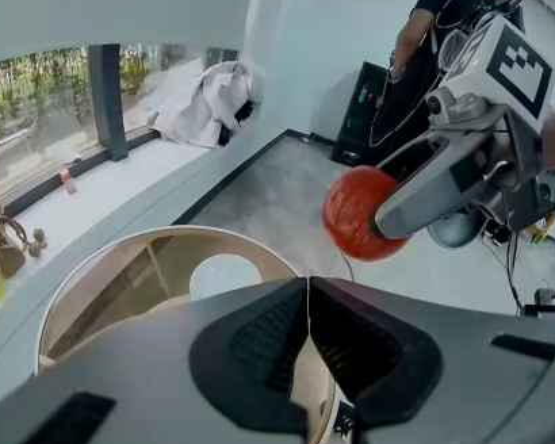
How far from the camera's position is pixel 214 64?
137.0cm

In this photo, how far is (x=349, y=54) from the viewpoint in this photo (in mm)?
1810

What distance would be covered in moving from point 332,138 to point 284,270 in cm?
251.3

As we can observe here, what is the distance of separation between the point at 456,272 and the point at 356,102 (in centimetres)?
191.8

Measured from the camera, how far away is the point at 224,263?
55.0 cm

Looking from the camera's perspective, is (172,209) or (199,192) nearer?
(172,209)

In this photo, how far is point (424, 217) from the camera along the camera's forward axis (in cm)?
11.4

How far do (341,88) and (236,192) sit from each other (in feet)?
6.204

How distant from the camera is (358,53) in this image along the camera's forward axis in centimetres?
177.5

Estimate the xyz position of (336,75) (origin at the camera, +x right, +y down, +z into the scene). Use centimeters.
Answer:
(68.9, -179.6, 202.2)

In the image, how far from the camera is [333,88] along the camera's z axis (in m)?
2.145

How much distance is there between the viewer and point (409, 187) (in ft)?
0.372

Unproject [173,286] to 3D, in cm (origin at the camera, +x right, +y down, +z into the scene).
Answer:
(-36.2, 23.1, 70.2)

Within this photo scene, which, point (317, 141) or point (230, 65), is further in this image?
point (317, 141)

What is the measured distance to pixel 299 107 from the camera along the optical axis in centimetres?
241.9

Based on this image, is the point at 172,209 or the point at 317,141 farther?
the point at 317,141

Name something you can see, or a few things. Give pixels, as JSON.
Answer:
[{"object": "person", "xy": [436, 23]}]

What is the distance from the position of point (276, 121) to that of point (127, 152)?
5.229 feet
